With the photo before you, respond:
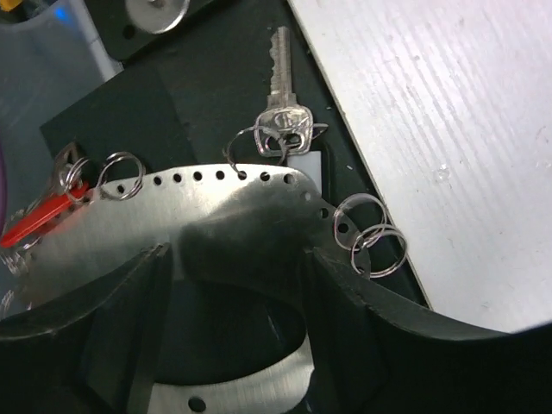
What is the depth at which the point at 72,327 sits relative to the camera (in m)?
0.07

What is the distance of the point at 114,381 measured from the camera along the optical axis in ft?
0.29

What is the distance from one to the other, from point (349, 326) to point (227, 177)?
8.7cm

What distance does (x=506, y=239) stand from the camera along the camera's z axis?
0.473ft

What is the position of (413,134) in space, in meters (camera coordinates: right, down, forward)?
(0.052, -0.028, 0.147)

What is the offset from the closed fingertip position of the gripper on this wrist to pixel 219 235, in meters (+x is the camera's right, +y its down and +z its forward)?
(-0.009, -0.006, 0.015)

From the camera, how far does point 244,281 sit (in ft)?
0.54

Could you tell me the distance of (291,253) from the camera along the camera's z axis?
0.16 metres

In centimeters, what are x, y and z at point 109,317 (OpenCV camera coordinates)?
(-3.9, 2.6, 8.4)

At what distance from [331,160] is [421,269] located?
55 millimetres

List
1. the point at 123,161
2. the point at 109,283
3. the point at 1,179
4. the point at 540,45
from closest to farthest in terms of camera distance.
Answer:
the point at 109,283 < the point at 540,45 < the point at 123,161 < the point at 1,179

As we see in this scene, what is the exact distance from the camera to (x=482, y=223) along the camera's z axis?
0.14 m

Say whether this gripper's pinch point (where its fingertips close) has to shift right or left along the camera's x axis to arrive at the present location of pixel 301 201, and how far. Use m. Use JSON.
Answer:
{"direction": "right", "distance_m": 0.026}

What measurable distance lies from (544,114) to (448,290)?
0.07m

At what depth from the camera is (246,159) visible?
0.16 meters

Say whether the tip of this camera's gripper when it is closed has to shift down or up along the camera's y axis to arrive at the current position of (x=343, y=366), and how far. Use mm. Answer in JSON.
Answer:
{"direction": "down", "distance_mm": 24}

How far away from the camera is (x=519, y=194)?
14.2 centimetres

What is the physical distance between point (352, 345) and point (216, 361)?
9.9 cm

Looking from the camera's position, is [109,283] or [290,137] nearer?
[109,283]

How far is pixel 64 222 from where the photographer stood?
0.17m

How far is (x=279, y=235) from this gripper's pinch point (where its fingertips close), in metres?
0.02

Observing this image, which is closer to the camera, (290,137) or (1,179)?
(290,137)

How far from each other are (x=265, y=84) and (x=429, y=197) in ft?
0.26

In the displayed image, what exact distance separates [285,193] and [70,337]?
0.10 metres

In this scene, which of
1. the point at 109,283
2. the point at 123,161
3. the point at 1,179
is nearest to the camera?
the point at 109,283

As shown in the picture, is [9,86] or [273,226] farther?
[9,86]

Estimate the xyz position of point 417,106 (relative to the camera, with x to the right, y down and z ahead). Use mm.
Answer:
(53, -38, 146)
